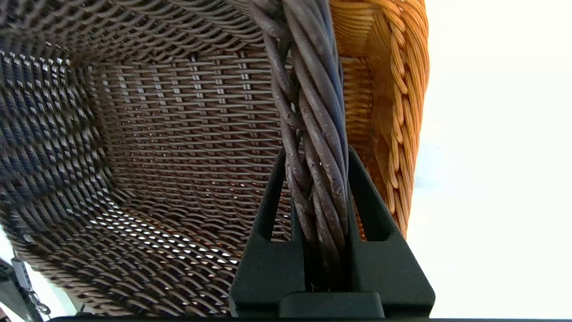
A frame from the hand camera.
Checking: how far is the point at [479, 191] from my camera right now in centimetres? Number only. 25
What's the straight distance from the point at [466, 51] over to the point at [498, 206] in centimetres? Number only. 13
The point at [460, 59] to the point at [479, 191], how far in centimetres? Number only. 11
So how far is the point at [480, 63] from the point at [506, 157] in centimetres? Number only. 8
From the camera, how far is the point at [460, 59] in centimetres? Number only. 23
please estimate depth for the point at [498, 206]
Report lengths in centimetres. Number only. 25
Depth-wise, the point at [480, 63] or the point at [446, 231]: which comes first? point at [480, 63]
